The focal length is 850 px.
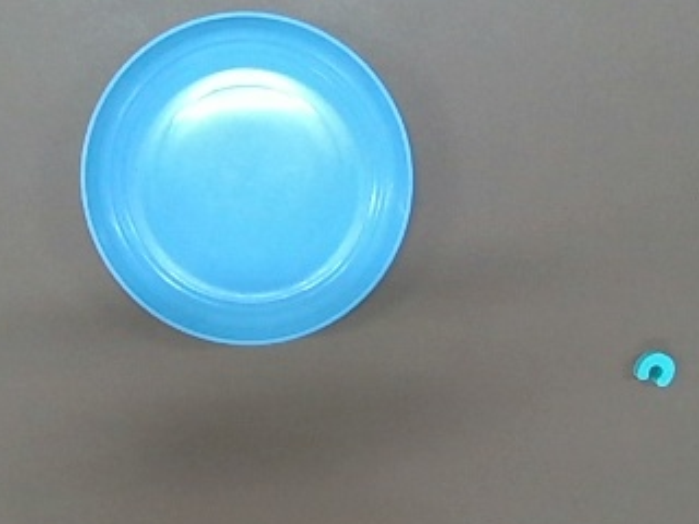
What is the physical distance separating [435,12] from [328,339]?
0.696ft

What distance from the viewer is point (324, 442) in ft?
1.842

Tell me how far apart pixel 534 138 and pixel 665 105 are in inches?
3.29

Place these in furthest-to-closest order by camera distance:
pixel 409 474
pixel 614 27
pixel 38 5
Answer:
1. pixel 409 474
2. pixel 614 27
3. pixel 38 5

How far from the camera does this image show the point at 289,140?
52.2 cm

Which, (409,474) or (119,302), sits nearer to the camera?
(119,302)

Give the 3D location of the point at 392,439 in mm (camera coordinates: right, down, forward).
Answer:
(28, 120, 566)

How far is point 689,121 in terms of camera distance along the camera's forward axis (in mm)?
547

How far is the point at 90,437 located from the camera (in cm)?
54.6

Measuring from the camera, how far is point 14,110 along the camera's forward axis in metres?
0.508

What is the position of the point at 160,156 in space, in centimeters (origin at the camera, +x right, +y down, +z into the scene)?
(-11.6, -6.4, 51.6)

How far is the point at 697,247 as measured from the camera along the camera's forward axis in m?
0.562

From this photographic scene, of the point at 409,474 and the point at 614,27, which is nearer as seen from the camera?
the point at 614,27

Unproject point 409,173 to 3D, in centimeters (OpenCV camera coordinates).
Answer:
(3.5, -5.2, 51.1)

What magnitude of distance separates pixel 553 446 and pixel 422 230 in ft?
0.574

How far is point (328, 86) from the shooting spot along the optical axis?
51.5cm

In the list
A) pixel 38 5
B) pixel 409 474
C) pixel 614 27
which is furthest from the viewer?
pixel 409 474

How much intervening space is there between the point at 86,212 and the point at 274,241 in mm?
115

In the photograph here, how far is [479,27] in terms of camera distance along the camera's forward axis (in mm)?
525

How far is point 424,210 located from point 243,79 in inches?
5.43

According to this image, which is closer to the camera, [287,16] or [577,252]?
[287,16]

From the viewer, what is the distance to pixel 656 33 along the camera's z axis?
1.757 ft

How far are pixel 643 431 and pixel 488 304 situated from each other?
0.143m
